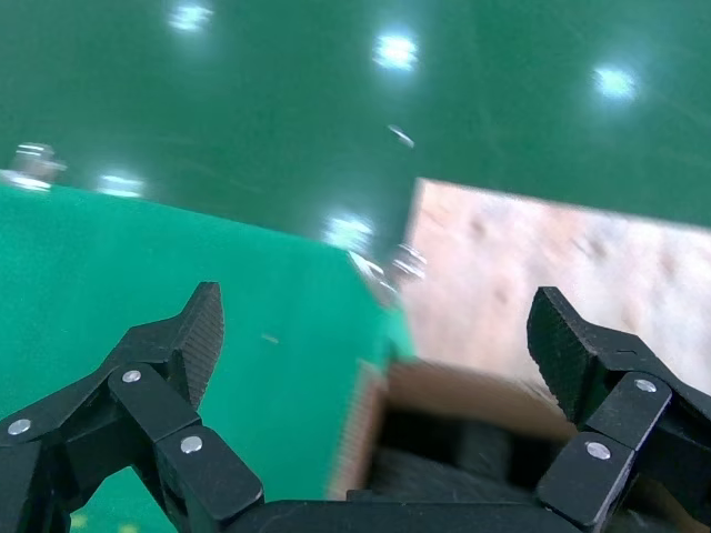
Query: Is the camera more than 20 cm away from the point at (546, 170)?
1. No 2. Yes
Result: 2
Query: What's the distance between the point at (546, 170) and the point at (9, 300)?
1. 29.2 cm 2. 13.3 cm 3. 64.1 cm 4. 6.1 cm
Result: 3
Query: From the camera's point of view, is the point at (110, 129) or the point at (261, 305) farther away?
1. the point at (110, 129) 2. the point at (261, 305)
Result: 1
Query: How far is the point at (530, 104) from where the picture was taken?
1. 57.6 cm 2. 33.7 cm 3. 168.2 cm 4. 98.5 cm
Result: 1
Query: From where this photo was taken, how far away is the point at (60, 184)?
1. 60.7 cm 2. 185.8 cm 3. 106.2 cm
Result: 1
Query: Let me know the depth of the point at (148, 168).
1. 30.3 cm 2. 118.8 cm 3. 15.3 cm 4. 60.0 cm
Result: 4
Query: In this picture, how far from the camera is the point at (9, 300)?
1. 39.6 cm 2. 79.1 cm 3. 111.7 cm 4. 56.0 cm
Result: 4
